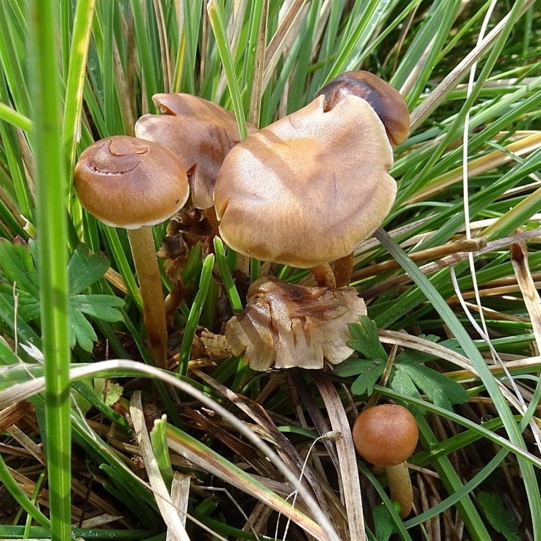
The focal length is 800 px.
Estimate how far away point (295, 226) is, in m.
0.204
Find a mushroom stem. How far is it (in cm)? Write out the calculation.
Position in the image: (149, 291)
Opposite edges: (140, 228), (161, 367)
Apparent size = √((161 − 140)² + (367 − 228)²) = 141 px
True size ≈ 4.2 cm
Depth = focal length × true size ÷ apparent size = 800 × 4.2 ÷ 141 = 23.8 cm
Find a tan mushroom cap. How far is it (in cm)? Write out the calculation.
Position in the image: (308, 184)
Opposite edges: (224, 239), (385, 134)
Apparent size = √((385 − 224)² + (239 − 134)²) = 192 px
True size ≈ 5.1 cm
Depth = focal length × true size ÷ apparent size = 800 × 5.1 ÷ 192 = 21.2 cm
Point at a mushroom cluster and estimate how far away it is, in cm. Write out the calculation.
Position in the image: (257, 201)
Opposite edges: (82, 201), (393, 201)
Apparent size = 393 − 82 = 311 px
True size ≈ 8.4 cm
Depth = focal length × true size ÷ apparent size = 800 × 8.4 ÷ 311 = 21.6 cm
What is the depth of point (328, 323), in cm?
23.4
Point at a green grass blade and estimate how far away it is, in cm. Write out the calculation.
Position in the image: (195, 314)
Opposite edges: (180, 374), (211, 253)
Apparent size = √((211 − 180)² + (374 − 253)²) = 125 px
True size ≈ 3.6 cm
Depth = focal length × true size ÷ apparent size = 800 × 3.6 ÷ 125 = 23.0 cm
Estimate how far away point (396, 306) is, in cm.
25.6
